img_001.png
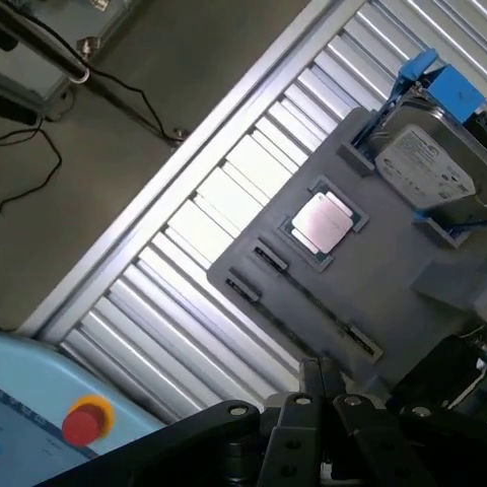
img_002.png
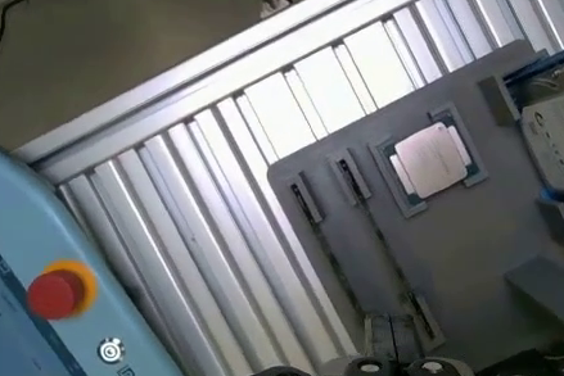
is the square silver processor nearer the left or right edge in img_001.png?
right

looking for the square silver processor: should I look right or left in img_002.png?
right

